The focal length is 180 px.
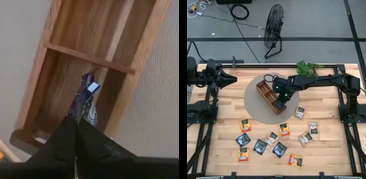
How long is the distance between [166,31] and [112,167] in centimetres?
15.5

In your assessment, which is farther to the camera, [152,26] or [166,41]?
[166,41]

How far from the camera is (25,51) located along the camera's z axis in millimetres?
193

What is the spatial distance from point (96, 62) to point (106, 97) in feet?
0.132

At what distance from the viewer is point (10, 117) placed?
202 millimetres

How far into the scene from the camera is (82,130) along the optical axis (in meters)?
0.084

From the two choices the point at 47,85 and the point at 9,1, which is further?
the point at 9,1

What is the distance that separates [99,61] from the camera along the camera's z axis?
13.7cm

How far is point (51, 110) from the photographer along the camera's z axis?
0.182 m

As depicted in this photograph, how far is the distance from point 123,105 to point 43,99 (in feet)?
0.245

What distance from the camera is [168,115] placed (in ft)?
0.600

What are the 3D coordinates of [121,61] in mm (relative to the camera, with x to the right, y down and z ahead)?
(27, -25, 174)

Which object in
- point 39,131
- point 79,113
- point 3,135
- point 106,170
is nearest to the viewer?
point 106,170

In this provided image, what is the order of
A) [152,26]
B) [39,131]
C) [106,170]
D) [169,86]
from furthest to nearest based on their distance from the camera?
[169,86] > [39,131] > [152,26] > [106,170]

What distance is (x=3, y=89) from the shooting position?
0.200 meters

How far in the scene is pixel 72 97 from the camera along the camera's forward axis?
18.0cm

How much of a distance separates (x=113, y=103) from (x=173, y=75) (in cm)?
7.2

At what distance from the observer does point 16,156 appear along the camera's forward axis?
0.676ft

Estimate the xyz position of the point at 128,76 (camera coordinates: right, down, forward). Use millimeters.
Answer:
(26, -9, 135)

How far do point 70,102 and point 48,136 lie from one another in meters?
0.041

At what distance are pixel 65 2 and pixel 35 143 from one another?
0.113 m

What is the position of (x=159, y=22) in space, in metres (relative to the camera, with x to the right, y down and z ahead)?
(0.045, -0.044, 0.131)

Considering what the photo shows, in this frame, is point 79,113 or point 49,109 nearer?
point 79,113
